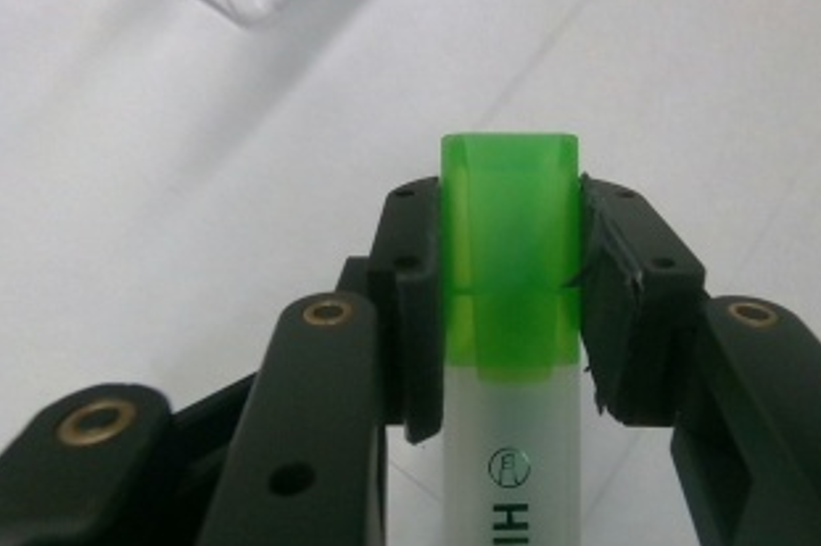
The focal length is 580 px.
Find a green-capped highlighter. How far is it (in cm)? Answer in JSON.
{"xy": [510, 170], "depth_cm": 8.8}
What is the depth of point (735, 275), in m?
0.18
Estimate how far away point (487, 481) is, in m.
0.09
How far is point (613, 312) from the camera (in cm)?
8.7
